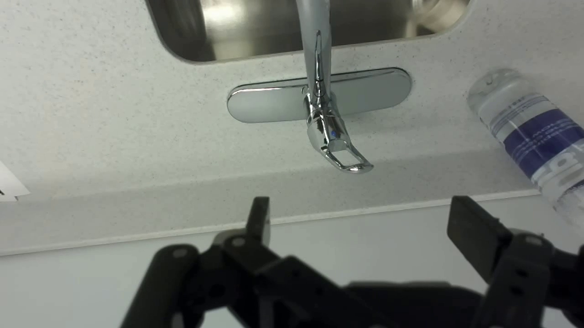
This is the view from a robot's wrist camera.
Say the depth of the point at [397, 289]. ~3.7 in
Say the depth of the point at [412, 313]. ~3.4 in
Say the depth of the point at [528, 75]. ~18.7 in
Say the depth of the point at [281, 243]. ~18.8 in
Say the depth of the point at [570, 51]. ~17.8 in
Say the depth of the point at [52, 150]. ~19.9 in
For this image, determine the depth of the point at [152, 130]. ~19.5 in
